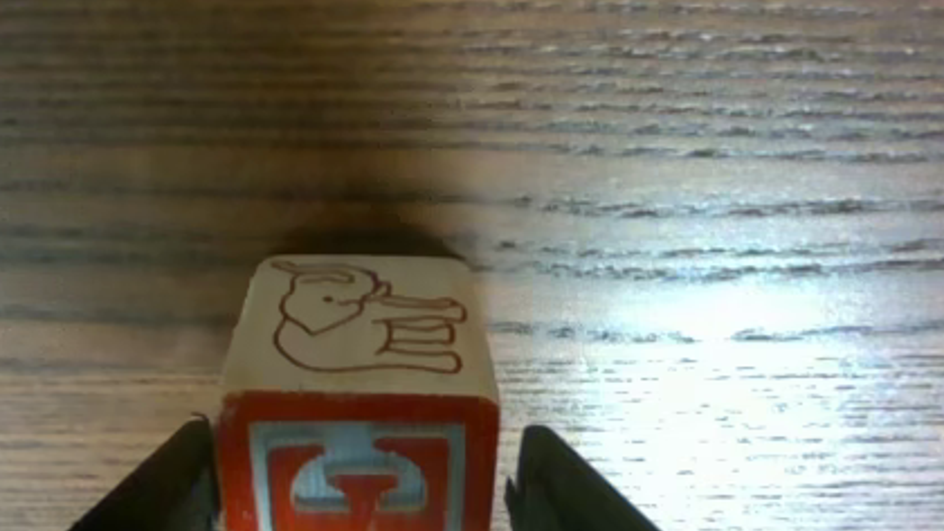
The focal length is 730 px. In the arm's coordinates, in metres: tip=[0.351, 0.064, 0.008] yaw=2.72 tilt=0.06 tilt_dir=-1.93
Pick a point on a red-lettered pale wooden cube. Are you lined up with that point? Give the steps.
Red-lettered pale wooden cube: at (358, 424)
Going straight down, the gripper lands at: (362, 461)
Gap right in the picture ≈ -0.001 m
Gap up in the picture ≈ 0.016 m
Picture right, in the arm's axes = (cos(yaw), sin(yaw)) = (cos(2.72), sin(2.72)) = (-0.912, 0.409)
Picture up, in the arm's axes = (-sin(yaw), cos(yaw)) = (-0.409, -0.912)
Move = gap right * picture right + gap up * picture up = -0.001 * (-0.912, 0.409) + 0.016 * (-0.409, -0.912) = (-0.006, -0.015) m
New position = tip + move = (0.351, 0.064) + (-0.006, -0.015) = (0.345, 0.049) m
Length of the move = sqrt((-0.006)^2 + (-0.015)^2) = 0.016 m
Lined up (within 0.02 m)? 0.016 < 0.02, so yes
